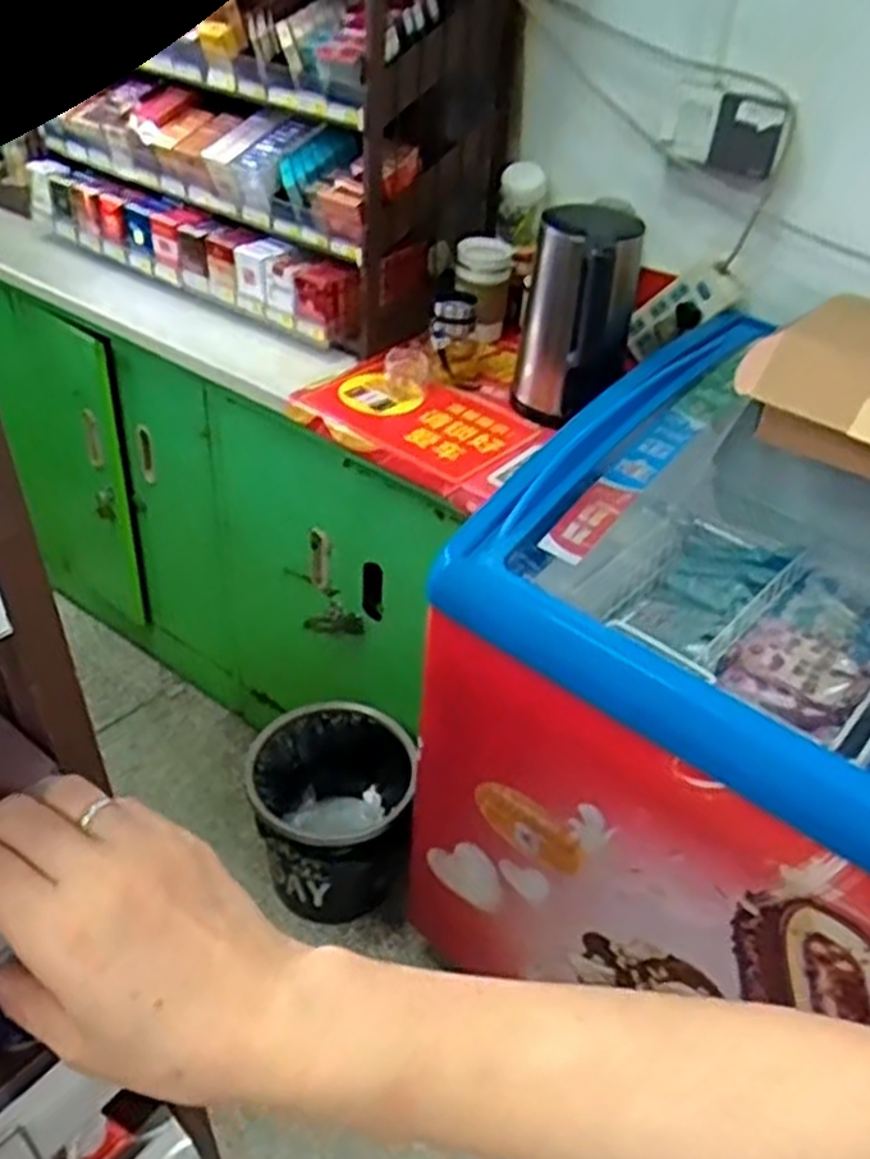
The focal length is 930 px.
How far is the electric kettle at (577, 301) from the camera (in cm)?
118.6
